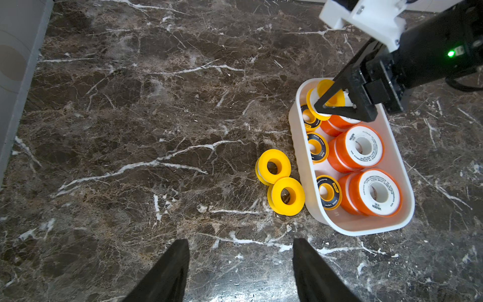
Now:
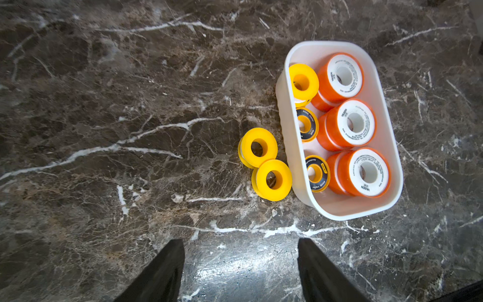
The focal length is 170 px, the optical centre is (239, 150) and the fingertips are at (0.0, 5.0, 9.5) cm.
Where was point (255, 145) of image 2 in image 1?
[270, 165]
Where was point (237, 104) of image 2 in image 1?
[255, 129]
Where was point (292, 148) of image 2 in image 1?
[304, 168]
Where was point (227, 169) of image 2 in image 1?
[245, 185]
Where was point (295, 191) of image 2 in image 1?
[309, 208]
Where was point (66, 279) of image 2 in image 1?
[107, 273]
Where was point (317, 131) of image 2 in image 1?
[327, 153]
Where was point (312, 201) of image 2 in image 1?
[325, 217]
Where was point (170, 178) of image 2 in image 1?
[196, 191]
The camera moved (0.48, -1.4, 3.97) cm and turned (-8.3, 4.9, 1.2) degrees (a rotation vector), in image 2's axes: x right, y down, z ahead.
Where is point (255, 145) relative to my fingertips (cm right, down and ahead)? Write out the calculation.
Match in image 1: (270, 165)
Lens distortion: small
Corrected for the turn = (270, 165) rotated by (8.3, -4.9, -1.2) degrees = (255, 140)
Parallax in y = 140 - 145 = -5 px, too small to triangulate
Depth by eye: about 28.2 cm
Right of the camera = (x - centre x) * depth / focal length = (255 - 239) * 28.2 / 170 = 2.7 cm
Down from the camera = (y - centre y) * depth / focal length = (145 - 150) * 28.2 / 170 = -0.8 cm
Offset = (right, down, depth) - fingertips = (2.7, -0.8, 28.2) - (0.0, 5.0, 9.5) = (2.7, -5.8, 18.7) cm
Would closing now pinch that exact spot? no
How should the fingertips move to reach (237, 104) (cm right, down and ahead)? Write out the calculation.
Match in image 1: (255, 129)
Lens distortion: small
Corrected for the turn = (255, 129) rotated by (8.3, -4.9, -1.2) degrees = (240, 103)
Parallax in x = 240 - 237 = 3 px, too small to triangulate
Depth by eye: about 28.7 cm
Right of the camera: about -0.3 cm
Down from the camera: about -7.2 cm
Offset = (right, down, depth) - fingertips = (-0.3, -7.2, 28.7) - (0.0, 5.0, 9.5) = (-0.3, -12.2, 19.2) cm
Would closing now pinch that exact spot? no
